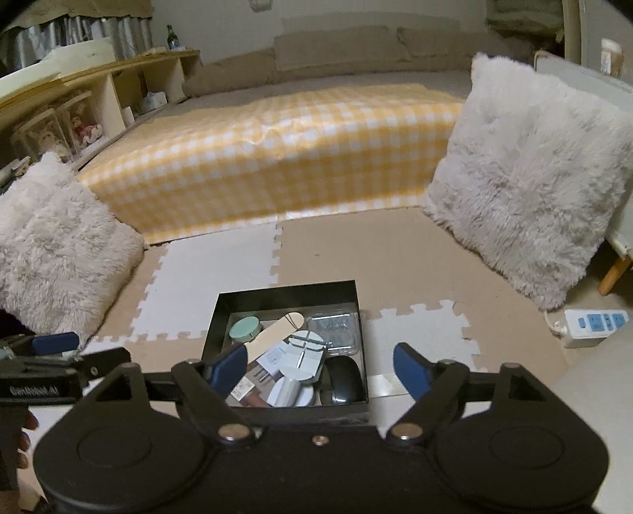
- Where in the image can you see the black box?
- (222, 316)
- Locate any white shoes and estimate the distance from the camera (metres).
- can't see any white shoes
